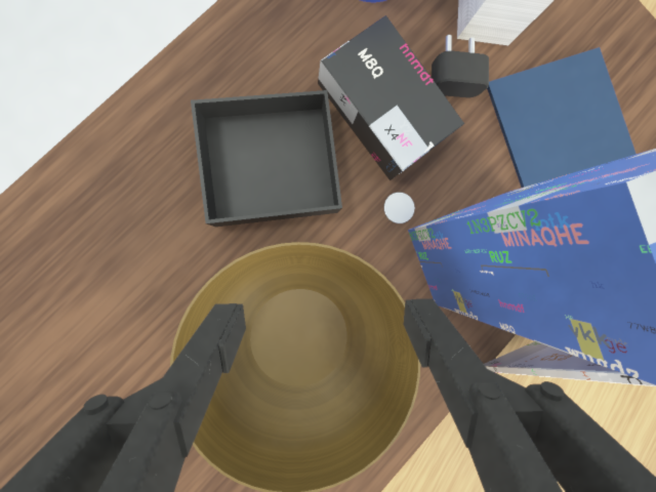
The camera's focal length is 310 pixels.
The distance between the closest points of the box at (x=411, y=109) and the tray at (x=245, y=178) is 7mm.
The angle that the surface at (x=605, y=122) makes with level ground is 0°.
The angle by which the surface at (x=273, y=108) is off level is 88°.
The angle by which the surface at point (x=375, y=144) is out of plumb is 1°.
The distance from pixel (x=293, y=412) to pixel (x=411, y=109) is 226mm.
